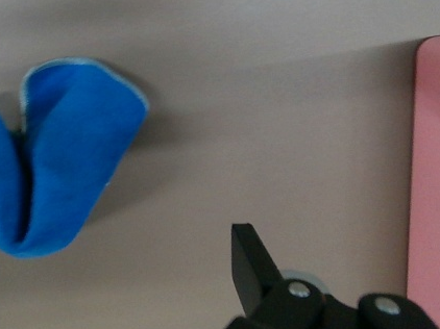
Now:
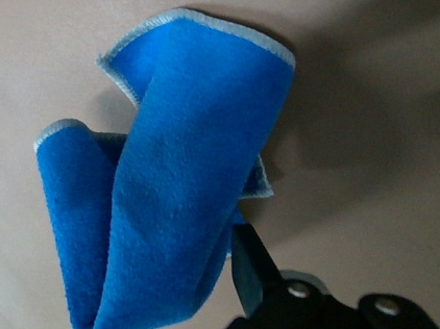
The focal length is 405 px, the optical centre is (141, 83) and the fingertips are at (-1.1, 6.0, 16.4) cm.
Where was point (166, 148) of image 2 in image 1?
[82, 139]
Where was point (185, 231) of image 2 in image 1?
[89, 188]
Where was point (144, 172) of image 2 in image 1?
[67, 149]
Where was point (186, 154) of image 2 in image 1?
[95, 144]
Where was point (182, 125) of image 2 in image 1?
[94, 127]
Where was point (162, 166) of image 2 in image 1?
[78, 148]
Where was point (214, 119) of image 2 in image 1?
[112, 128]
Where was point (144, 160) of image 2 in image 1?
[67, 143]
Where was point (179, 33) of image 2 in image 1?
[93, 74]
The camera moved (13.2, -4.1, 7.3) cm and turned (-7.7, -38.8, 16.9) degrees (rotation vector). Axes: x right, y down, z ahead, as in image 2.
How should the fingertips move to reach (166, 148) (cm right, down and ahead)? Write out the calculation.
In image 1: (82, 139)
Lens distortion: small
Without the rotation = (82, 139) rotated by (7.7, 38.8, -16.9) degrees = (389, 58)
Parallax in x = 389 − 166 = 223 px
Pixels from centre = 389 − 141 = 248 px
Depth = (focal length × move right − pixels from centre × move ahead) / parallax = (405 × 13.2 − 248 × 7.3) / 223 = (5346 − 1810.4) / 223 = 3535.6 / 223 = 15.9 cm
Right of the camera = (x − centre x) × depth / focal length = (166 − 141) × 15.9 / 405 = 1.0 cm
Down from the camera = (y − centre y) × depth / focal length = (148 − 83) × 15.9 / 405 = 2.6 cm
From the fingertips = (right, down, depth) − fingertips = (1.0, 2.6, 15.9) − (-1.1, 6.0, 16.4) = (2.1, -3.4, -0.5) cm
Between the fingers? no
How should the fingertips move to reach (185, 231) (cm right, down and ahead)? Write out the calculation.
In image 1: (89, 188)
Lens distortion: small
Without the rotation = (89, 188) rotated by (7.7, 38.8, -16.9) degrees = (415, 110)
Parallax in x = 415 − 185 = 230 px
Pixels from centre = 415 − 141 = 274 px
Depth = (focal length × move right − pixels from centre × move ahead) / parallax = (405 × 13.2 − 274 × 7.3) / 230 = (5346 − 2000.2) / 230 = 3345.8 / 230 = 14.5 cm
Right of the camera = (x − centre x) × depth / focal length = (185 − 141) × 14.5 / 405 = 1.6 cm
Down from the camera = (y − centre y) × depth / focal length = (231 − 83) × 14.5 / 405 = 5.3 cm
From the fingertips = (right, down, depth) − fingertips = (1.6, 5.3, 14.5) − (-1.1, 6.0, 16.4) = (2.7, -0.7, -1.9) cm
Between the fingers? maybe
